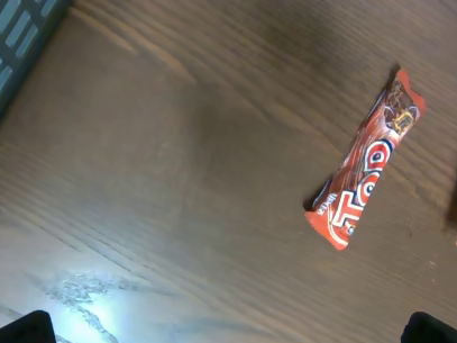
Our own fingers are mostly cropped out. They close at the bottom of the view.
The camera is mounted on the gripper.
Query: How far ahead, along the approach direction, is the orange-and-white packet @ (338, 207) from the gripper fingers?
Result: ~0.224 meters.
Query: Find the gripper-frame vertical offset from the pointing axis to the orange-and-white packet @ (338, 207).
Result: Down by 0.076 meters.
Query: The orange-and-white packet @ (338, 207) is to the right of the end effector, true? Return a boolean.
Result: True
